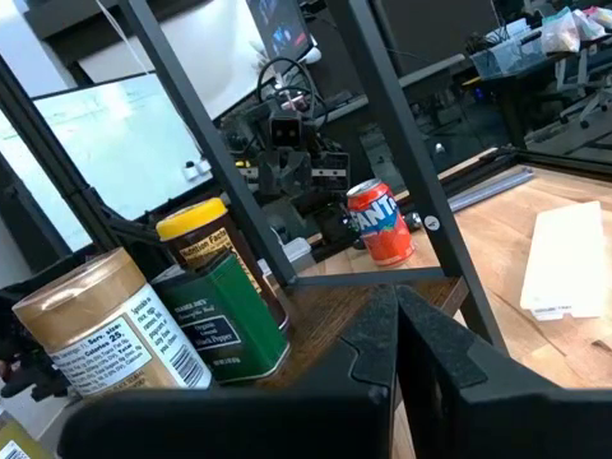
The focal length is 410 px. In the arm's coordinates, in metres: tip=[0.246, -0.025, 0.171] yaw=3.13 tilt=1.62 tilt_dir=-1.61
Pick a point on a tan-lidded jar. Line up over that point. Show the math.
Tan-lidded jar: pixel (100, 325)
Spot straight below the gripper: below the picture
Error right in the picture ≈ -0.145 m
Error up in the picture ≈ 0.077 m
Picture right, in the arm's axes = (cos(yaw), sin(yaw)) = (cos(3.13), sin(3.13)) = (-1.000, 0.012)
Picture up, in the arm's axes = (-sin(yaw), cos(yaw)) = (-0.012, -1.000)
Move = error right * picture right + error up * picture up = -0.145 * (-1.000, 0.012) + 0.077 * (-0.012, -1.000) = (0.144, -0.079) m
New position = tip + move = (0.246, -0.025) + (0.144, -0.079) = (0.390, -0.104) m
Length of the move = sqrt(0.144^2 + (-0.079)^2) = 0.164 m
Lined up already (within 0.02 m)? 0.164 >= 0.02, so no
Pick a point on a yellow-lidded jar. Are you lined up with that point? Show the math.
Yellow-lidded jar: pixel (196, 221)
Spot straight below the gripper: below the picture
Error right in the picture ≈ -0.117 m
Error up in the picture ≈ 0.164 m
Picture right, in the arm's axes = (cos(yaw), sin(yaw)) = (cos(3.13), sin(3.13)) = (-1.000, 0.012)
Picture up, in the arm's axes = (-sin(yaw), cos(yaw)) = (-0.012, -1.000)
Move = error right * picture right + error up * picture up = -0.117 * (-1.000, 0.012) + 0.164 * (-0.012, -1.000) = (0.115, -0.165) m
New position = tip + move = (0.246, -0.025) + (0.115, -0.165) = (0.361, -0.190) m
Length of the move = sqrt(0.115^2 + (-0.165)^2) = 0.201 m
Lined up (within 0.02 m)? 0.201 >= 0.02, so no
